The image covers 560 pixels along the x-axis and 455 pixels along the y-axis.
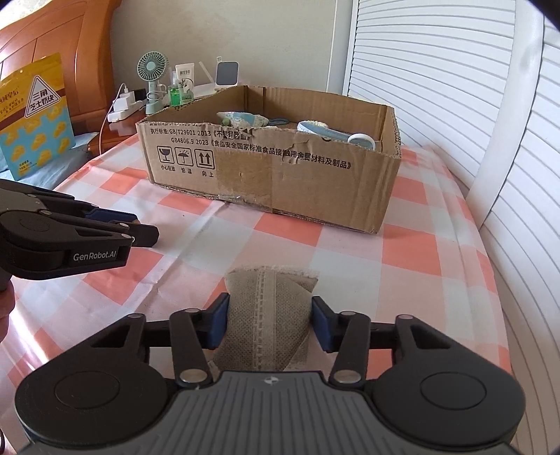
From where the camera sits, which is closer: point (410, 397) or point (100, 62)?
point (410, 397)

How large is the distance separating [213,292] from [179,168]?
0.139 meters

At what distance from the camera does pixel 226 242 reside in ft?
0.706

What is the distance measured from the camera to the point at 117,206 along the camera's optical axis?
25.2 cm

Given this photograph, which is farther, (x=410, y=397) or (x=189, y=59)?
(x=189, y=59)

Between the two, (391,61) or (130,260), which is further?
(391,61)

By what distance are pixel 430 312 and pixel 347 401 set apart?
0.503 feet

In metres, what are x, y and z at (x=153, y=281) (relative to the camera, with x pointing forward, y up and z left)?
(0.181, -0.031, 0.088)

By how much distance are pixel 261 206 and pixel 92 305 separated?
171mm

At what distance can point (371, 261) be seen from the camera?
201 millimetres

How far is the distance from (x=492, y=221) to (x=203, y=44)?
39.49 inches

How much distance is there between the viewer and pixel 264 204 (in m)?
0.239

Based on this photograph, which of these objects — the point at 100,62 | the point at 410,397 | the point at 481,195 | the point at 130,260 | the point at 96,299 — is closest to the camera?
the point at 410,397

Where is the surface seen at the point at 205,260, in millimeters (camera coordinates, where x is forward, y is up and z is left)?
(199, -16, 51)

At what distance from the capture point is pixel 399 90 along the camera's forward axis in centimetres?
50.5

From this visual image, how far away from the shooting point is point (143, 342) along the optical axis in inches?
2.87

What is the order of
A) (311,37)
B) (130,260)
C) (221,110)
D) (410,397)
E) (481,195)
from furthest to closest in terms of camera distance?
(311,37)
(221,110)
(481,195)
(130,260)
(410,397)

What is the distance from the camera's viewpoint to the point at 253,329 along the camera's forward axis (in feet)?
0.386

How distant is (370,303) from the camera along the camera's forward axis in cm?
17.2

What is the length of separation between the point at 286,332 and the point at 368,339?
0.052m

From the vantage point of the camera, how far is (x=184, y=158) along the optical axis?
0.235 meters

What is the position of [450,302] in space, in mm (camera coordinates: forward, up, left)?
(166, -49, -142)

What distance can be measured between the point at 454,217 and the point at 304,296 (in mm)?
236
